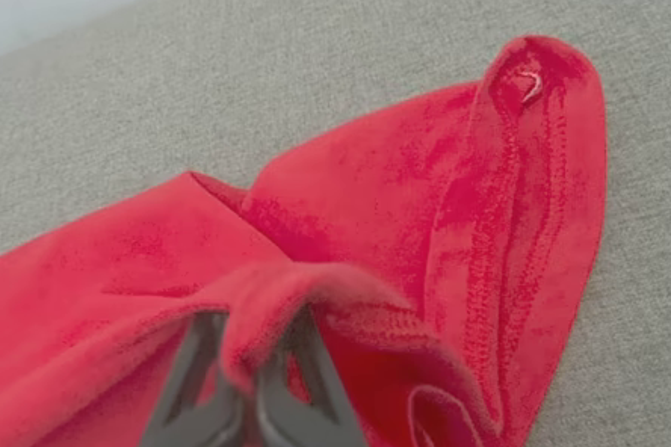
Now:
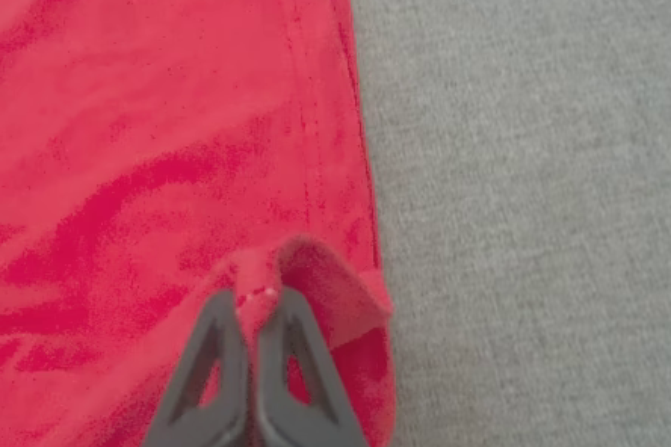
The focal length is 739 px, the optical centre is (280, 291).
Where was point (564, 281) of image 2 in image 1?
out of view
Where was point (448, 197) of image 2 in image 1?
out of view
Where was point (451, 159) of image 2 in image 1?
out of view
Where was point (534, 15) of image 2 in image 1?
out of view
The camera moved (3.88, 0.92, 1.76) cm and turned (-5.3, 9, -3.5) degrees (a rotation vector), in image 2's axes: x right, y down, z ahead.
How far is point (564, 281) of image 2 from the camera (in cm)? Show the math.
In image 1: out of view, so can't triangulate
Depth ~ 18.3 cm
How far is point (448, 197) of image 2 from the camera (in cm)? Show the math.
In image 1: out of view, so can't triangulate
Depth ~ 19.9 cm
